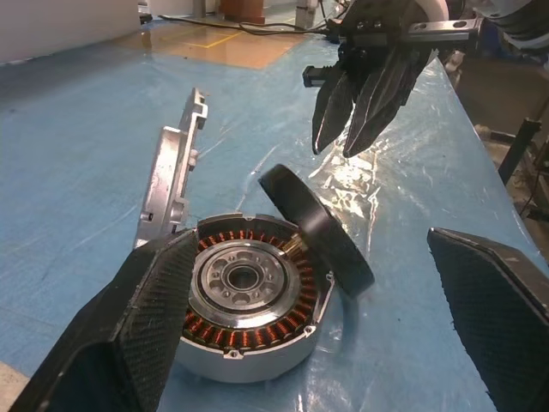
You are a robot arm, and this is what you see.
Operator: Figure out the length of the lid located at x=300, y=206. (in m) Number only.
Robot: 0.083
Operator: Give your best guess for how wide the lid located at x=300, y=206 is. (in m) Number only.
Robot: 0.020
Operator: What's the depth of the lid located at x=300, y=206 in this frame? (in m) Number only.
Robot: 0.176
